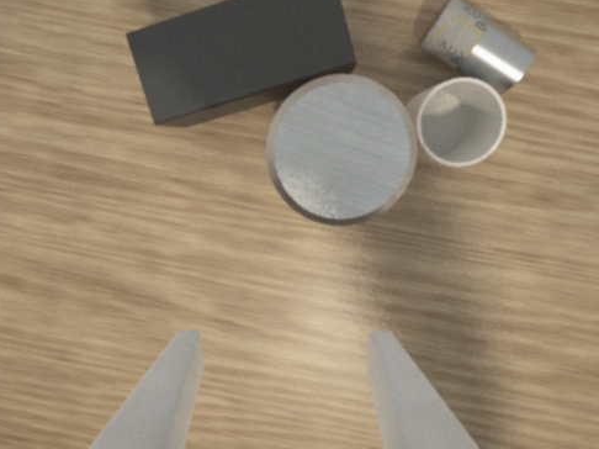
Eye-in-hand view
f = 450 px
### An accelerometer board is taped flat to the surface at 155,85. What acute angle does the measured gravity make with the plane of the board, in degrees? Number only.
90

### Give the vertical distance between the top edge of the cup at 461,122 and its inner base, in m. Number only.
0.053

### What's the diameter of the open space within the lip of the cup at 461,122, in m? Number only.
0.045

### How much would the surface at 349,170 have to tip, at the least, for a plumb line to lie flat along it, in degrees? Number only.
90

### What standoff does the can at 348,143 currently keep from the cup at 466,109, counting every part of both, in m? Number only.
0.014

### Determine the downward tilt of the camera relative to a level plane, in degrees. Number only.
79

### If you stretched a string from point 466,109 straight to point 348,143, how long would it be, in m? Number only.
0.147

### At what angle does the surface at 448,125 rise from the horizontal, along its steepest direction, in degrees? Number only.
0

